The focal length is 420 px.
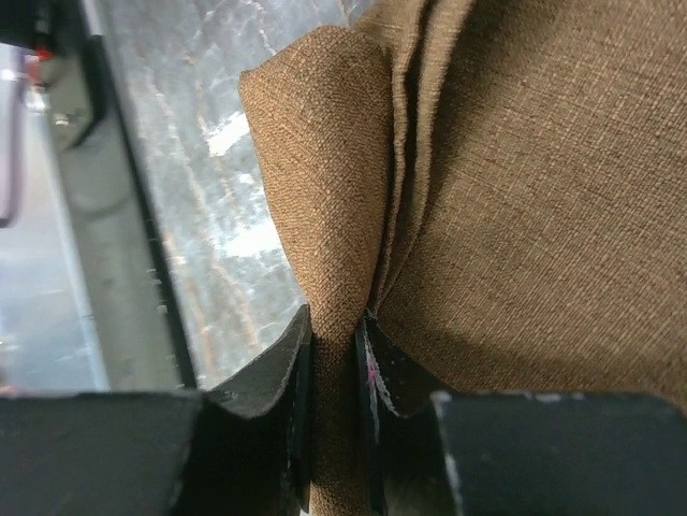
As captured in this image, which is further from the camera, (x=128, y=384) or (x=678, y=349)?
(x=128, y=384)

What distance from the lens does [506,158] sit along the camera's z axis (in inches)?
4.51

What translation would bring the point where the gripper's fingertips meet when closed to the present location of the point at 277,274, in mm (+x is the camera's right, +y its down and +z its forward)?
(-26, -14, 37)

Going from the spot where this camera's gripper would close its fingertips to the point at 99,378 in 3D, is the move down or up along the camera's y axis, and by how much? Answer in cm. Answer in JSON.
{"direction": "down", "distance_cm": 7.6}

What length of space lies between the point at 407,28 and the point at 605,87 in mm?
56

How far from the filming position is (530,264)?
0.114 meters

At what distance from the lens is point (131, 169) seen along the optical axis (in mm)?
263

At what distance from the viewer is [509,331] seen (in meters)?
0.119

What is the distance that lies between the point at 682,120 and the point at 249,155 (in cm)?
15.1

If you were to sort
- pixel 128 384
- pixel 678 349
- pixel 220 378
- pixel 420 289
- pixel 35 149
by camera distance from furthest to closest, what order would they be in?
pixel 35 149 → pixel 128 384 → pixel 220 378 → pixel 420 289 → pixel 678 349

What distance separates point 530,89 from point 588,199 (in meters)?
0.032

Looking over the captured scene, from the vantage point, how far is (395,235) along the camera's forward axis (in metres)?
0.134

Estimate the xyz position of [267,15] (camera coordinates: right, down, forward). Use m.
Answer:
(-0.030, -0.099, 0.169)

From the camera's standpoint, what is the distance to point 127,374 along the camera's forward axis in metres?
0.299

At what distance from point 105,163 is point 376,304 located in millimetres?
237

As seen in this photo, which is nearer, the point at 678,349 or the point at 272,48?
the point at 678,349

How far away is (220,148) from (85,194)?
169 mm

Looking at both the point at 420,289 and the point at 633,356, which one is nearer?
the point at 633,356

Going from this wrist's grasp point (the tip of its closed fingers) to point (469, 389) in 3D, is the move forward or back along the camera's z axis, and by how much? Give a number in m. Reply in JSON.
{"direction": "back", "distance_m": 0.019}

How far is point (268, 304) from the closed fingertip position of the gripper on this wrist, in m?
0.053

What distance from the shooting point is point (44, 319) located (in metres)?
0.415

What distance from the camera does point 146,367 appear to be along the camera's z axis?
0.280 meters

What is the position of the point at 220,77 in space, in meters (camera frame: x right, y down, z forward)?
(-0.056, -0.084, 0.193)

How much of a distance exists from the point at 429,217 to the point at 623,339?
2.35 inches

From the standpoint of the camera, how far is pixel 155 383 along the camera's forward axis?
0.275 m

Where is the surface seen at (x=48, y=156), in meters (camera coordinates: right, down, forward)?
(-0.243, -0.085, 0.345)

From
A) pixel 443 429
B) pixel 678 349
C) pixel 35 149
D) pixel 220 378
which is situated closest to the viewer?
pixel 443 429
